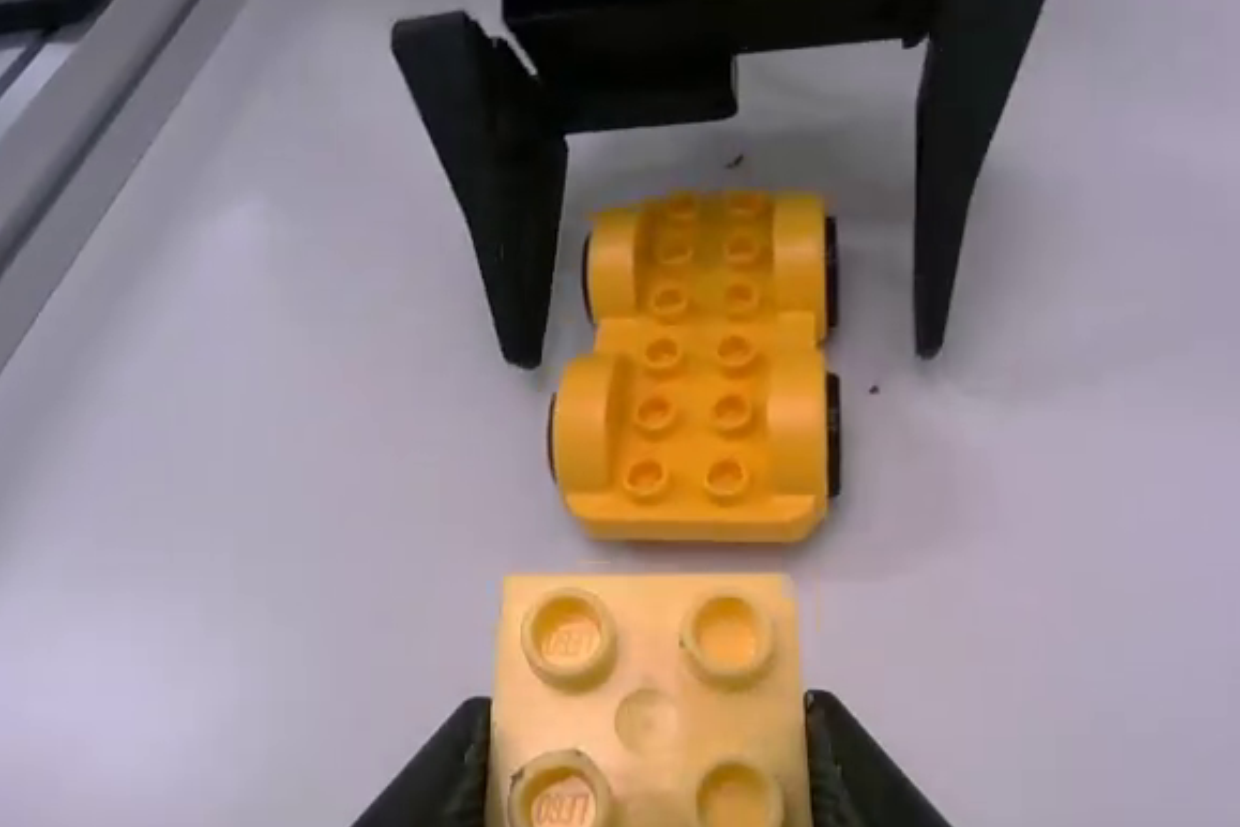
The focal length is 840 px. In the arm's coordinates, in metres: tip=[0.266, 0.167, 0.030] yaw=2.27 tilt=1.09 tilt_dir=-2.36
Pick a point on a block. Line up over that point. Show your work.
Block: at (647, 770)
Where the gripper would land: (653, 744)
Error right in the image: about 0.000 m
Error up in the image: about -0.004 m
Image right, in the arm's axes = (cos(yaw), sin(yaw)) = (cos(2.27), sin(2.27)) = (-0.644, 0.765)
Image up, in the arm's axes = (-sin(yaw), cos(yaw)) = (-0.765, -0.644)
Move = error right * image right + error up * image up = 0.000 * (-0.644, 0.765) + (-0.004) * (-0.765, -0.644) = (0.003, 0.003) m
New position = tip + move = (0.266, 0.167) + (0.003, 0.003) = (0.269, 0.170) m
Distance to move = sqrt(0.003^2 + 0.003^2) = 0.004 m
Lined up to begin with (within 0.02 m)? 0.004 < 0.02, so yes
